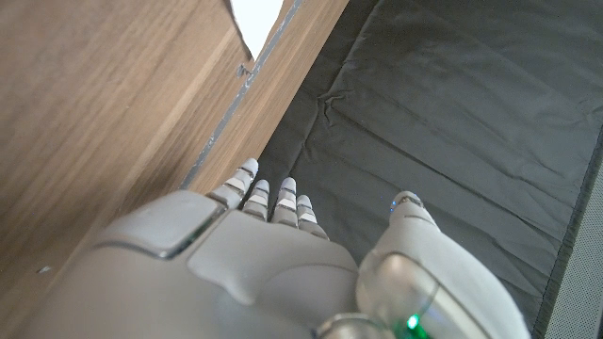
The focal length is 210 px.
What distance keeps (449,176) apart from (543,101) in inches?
14.24

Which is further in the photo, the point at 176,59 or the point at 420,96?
the point at 420,96

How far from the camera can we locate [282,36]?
0.29 m

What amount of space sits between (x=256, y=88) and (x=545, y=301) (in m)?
0.87

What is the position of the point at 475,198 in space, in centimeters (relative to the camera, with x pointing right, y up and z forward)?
(45.9, -5.3, 56.5)

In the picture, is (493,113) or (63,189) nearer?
(63,189)

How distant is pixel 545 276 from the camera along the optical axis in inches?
22.26

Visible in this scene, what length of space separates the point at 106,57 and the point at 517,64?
2.984 feet

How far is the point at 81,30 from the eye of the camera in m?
0.09

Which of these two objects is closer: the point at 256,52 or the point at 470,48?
the point at 256,52

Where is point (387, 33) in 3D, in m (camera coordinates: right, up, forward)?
(0.231, 0.371, 0.586)

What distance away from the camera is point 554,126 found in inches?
23.72

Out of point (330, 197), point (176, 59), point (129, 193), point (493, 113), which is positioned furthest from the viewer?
point (493, 113)

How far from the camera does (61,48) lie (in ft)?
0.28

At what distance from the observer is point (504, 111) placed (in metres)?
0.59

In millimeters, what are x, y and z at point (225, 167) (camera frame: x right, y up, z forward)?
(-124, 14, 326)

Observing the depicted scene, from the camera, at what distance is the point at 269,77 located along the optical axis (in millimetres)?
319

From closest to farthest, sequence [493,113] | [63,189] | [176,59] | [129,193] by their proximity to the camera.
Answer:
1. [63,189]
2. [176,59]
3. [129,193]
4. [493,113]

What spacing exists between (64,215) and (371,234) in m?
0.52

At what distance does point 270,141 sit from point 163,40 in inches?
15.70

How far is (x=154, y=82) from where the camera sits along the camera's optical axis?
0.14 meters

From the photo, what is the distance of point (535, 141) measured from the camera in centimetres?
59.4

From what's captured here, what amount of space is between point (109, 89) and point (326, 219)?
46.0cm
